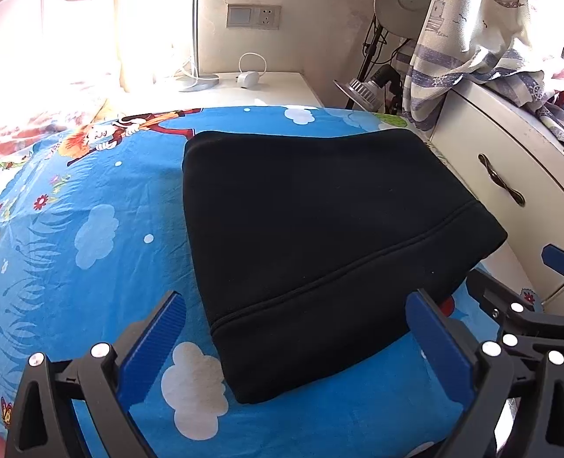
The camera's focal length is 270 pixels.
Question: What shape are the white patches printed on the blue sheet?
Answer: They are shaped like puffy clouds.

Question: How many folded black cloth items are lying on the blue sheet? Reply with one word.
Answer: One

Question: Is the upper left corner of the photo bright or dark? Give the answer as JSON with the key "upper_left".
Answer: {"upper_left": "bright"}

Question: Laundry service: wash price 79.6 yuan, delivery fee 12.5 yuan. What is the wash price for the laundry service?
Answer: The wash price is 79.6 yuan.

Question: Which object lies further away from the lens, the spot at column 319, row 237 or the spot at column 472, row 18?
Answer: The spot at column 472, row 18.

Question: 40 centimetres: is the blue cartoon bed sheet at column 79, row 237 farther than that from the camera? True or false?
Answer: False.

